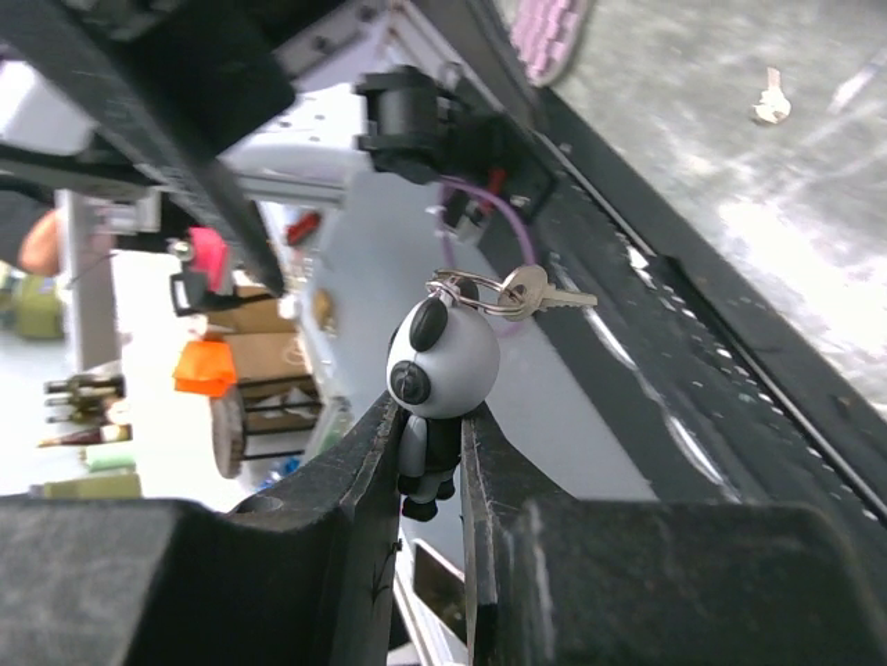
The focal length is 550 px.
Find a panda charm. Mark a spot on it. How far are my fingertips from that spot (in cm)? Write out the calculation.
Where the fingertips would meet: at (434, 398), depth: about 14.9 cm
Panda charm: at (441, 371), depth: about 11.3 cm
Forward = object depth - fingertip depth = 11.3 - 14.9 = -3.6 cm
Right of the fingertips: about 0.3 cm
Down from the fingertips: about -1.0 cm
Straight-line distance = sqrt(forward^2 + right^2 + down^2) = sqrt((-3.6)^2 + 0.3^2 + (-1.0)^2) = 3.7 cm
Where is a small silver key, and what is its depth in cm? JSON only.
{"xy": [528, 283], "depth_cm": 13.5}
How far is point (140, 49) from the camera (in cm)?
16.7
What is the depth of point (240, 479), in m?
2.161
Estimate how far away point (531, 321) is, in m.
0.521
